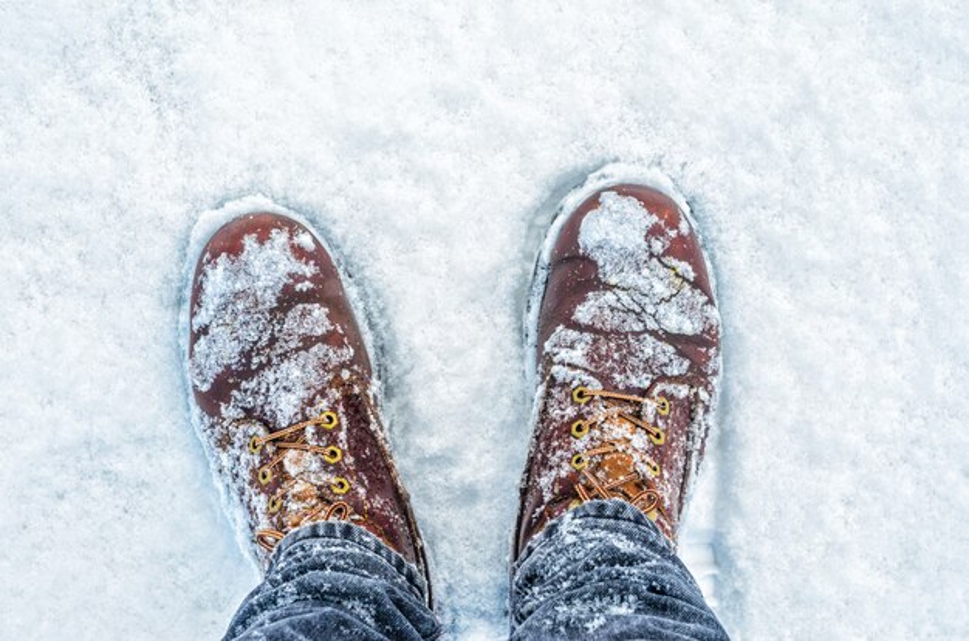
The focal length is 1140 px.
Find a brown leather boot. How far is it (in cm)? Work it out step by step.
Position in the image: (288, 387)
Opposite edges: (236, 220), (424, 573)
Apparent span = √((424 − 236)² + (573 − 220)²) = 400 px
Physical span ≈ 24.9 cm
Depth = focal length × physical span ÷ apparent span = 1140 × 24.9 ÷ 400 = 71.0 cm
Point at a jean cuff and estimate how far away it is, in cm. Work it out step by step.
Position in the image: (353, 538)
Opposite edges: (287, 534), (423, 575)
Apparent span = √((423 − 287)² + (575 − 534)²) = 142 px
Physical span ≈ 8.2 cm
Depth = focal length × physical span ÷ apparent span = 1140 × 8.2 ÷ 142 = 65.8 cm
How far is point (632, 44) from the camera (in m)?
0.714
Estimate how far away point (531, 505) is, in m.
0.688
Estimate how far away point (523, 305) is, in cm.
73.4
